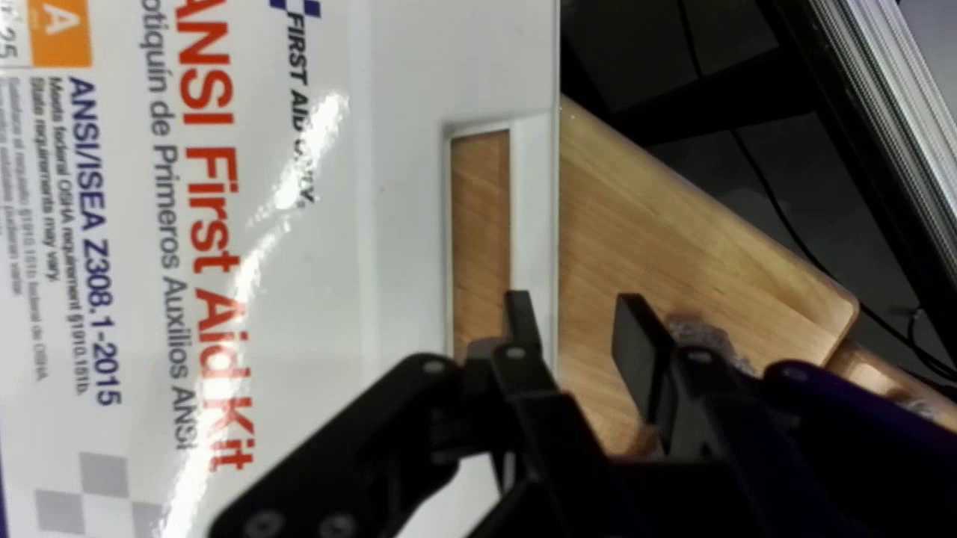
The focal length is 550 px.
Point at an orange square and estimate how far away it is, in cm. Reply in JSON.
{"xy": [60, 45], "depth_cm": 19.2}
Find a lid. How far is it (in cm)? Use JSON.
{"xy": [315, 283], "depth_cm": 20.9}
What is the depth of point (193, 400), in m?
0.211
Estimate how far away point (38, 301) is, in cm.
20.2
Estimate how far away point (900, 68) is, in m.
0.311
